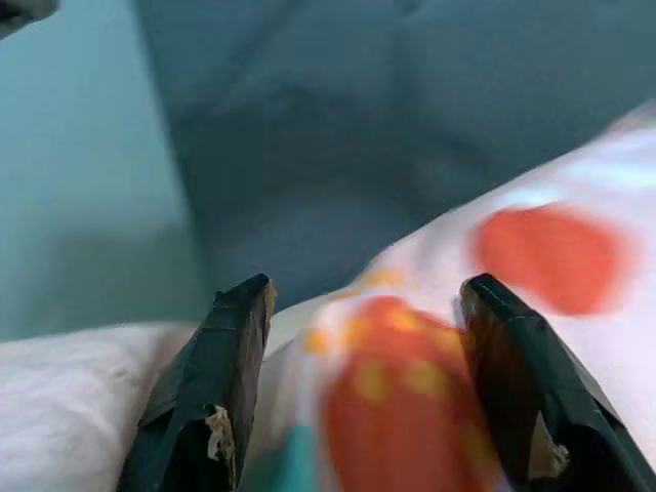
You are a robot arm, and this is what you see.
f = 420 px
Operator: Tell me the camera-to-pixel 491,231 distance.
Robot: Pixel 491,231 sits about 12.2 cm away.
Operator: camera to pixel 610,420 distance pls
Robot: Looks like 6.5 cm.
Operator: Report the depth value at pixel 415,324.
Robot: Roughly 10.6 cm from the viewpoint.
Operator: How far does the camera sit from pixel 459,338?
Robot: The depth is 10.4 cm.
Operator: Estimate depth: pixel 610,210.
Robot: Maybe 11.8 cm.
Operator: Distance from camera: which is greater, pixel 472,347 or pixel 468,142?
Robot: It would be pixel 468,142.
